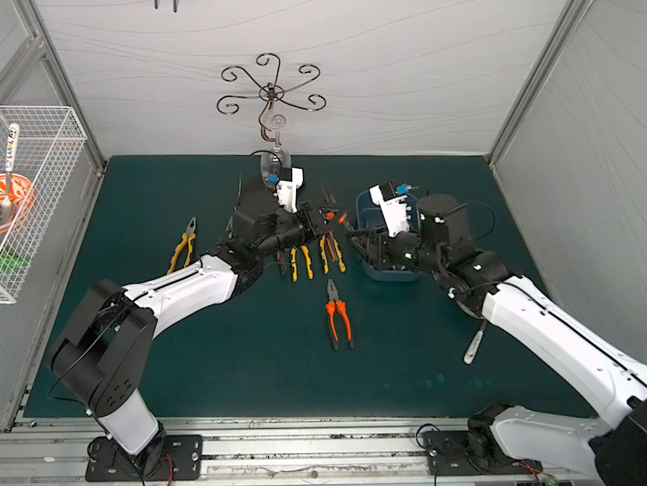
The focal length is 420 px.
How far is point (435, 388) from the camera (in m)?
0.836
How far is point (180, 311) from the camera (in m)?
0.543
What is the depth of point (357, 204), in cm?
105.4
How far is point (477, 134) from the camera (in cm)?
121.7
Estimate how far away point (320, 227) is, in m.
0.737
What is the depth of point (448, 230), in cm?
59.0
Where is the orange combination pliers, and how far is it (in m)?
(334, 303), 0.931 m
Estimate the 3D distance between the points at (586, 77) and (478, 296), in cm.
67.4
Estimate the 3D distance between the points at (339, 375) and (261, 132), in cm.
56.4
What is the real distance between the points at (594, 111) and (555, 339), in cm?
64.8
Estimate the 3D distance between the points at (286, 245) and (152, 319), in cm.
30.8
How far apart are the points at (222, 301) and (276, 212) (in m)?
0.158
